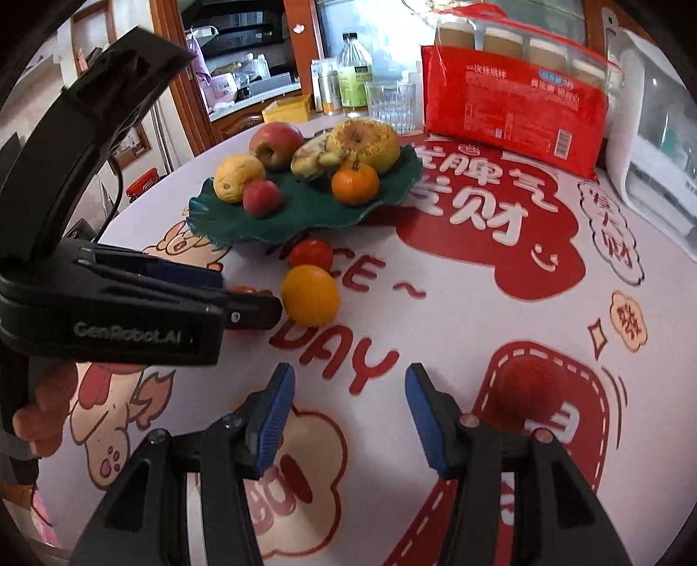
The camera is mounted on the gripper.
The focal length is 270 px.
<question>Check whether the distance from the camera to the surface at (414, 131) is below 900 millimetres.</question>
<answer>yes</answer>
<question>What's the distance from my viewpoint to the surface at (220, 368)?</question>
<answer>Depth: 141 millimetres.</answer>
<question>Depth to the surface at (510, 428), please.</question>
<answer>101 millimetres.</answer>
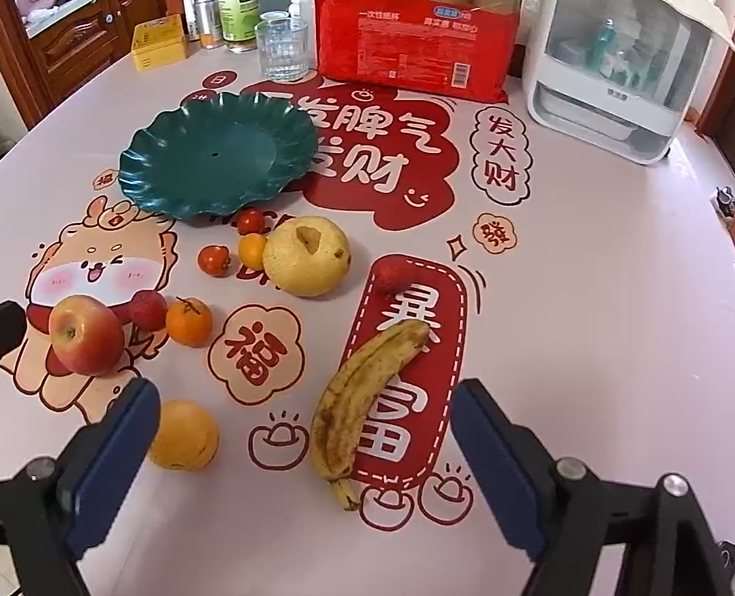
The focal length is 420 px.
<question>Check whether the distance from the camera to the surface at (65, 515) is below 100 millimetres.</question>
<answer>yes</answer>
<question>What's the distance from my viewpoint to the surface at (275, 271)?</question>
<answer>Depth: 321 millimetres.</answer>
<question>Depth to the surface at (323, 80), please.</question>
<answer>574 millimetres.</answer>
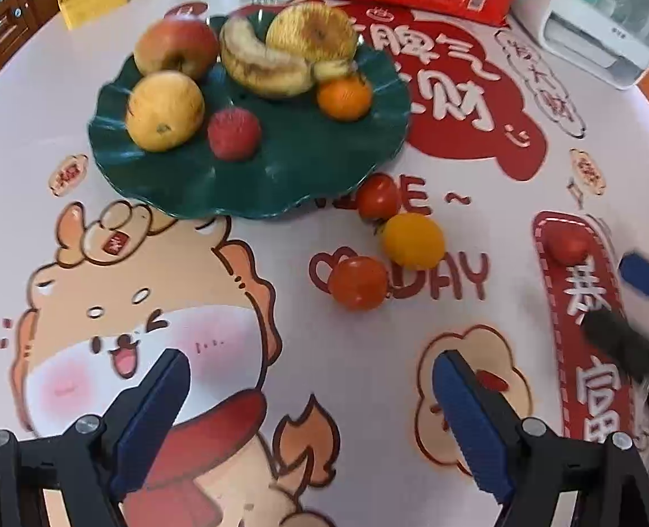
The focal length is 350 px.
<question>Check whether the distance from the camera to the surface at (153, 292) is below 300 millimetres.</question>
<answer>yes</answer>
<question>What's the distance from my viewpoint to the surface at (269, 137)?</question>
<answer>Depth: 224 millimetres.</answer>
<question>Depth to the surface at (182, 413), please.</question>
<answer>156 millimetres.</answer>
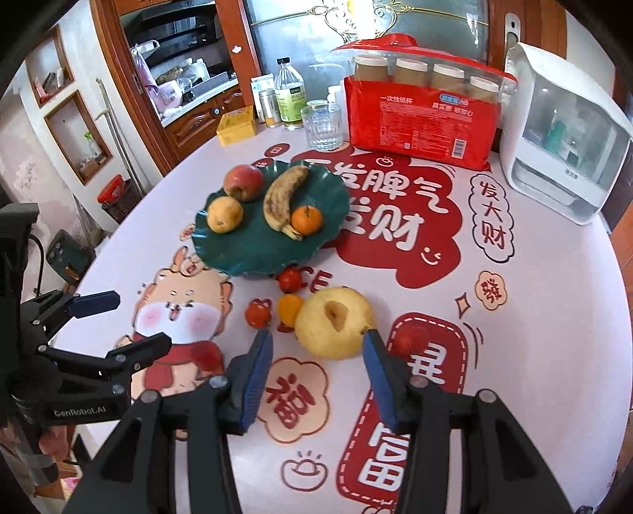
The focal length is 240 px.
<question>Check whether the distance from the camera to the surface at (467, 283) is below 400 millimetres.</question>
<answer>yes</answer>
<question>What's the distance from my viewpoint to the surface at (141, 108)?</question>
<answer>Depth: 749 millimetres.</answer>
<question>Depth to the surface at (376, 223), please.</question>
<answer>326 millimetres.</answer>
